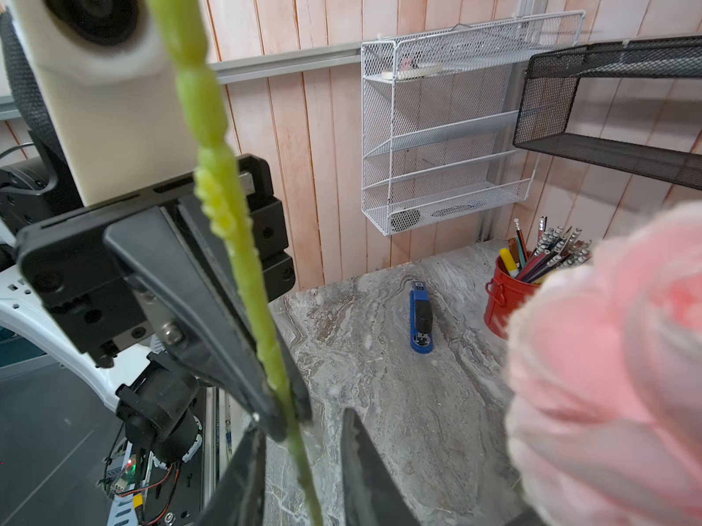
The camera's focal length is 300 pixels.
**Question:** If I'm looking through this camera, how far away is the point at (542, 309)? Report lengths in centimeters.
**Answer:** 6.9 centimeters

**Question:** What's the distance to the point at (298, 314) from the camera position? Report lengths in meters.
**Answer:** 0.616 meters

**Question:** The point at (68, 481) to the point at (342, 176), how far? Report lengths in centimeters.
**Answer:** 66.3 centimeters

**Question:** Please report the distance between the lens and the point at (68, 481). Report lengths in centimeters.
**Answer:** 35.9 centimeters

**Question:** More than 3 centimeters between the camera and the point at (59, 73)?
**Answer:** Yes

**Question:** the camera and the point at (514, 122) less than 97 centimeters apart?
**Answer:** Yes

